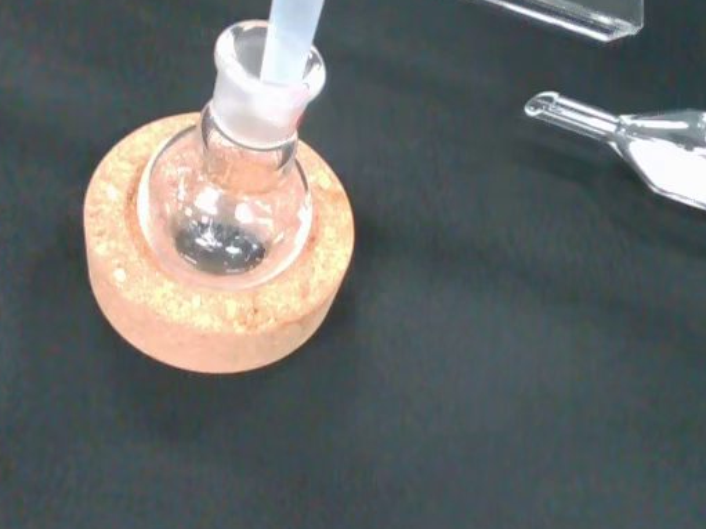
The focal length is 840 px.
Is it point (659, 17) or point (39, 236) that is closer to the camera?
point (39, 236)

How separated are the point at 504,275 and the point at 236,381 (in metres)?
0.105

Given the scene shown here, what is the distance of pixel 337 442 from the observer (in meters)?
0.255

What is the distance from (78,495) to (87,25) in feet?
0.565

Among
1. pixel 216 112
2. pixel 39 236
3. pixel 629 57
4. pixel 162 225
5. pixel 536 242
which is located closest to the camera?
pixel 216 112

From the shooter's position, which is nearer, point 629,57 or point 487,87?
point 487,87

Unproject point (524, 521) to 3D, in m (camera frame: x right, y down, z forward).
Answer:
(0.052, 0.079, 0.257)

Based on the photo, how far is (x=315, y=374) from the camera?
265 mm

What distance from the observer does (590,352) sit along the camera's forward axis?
294mm

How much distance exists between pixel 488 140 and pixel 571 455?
0.422 ft

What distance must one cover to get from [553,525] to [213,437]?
0.107 m

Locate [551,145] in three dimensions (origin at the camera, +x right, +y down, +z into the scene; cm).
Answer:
(8.1, -4.8, 34.1)

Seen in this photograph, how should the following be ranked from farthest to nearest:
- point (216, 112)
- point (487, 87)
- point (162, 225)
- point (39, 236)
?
point (487, 87) > point (39, 236) > point (162, 225) > point (216, 112)

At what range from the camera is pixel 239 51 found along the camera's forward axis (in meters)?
0.196

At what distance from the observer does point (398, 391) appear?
0.269 metres

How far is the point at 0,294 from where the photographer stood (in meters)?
0.254

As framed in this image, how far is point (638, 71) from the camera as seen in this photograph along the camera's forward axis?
14.87 inches

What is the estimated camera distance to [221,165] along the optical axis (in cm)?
22.3

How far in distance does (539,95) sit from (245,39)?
171mm

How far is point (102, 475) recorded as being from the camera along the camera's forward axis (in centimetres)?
23.5

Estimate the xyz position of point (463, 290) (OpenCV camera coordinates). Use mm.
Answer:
(39, 9, 294)

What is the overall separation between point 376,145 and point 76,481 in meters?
0.159

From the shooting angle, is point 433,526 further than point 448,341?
No
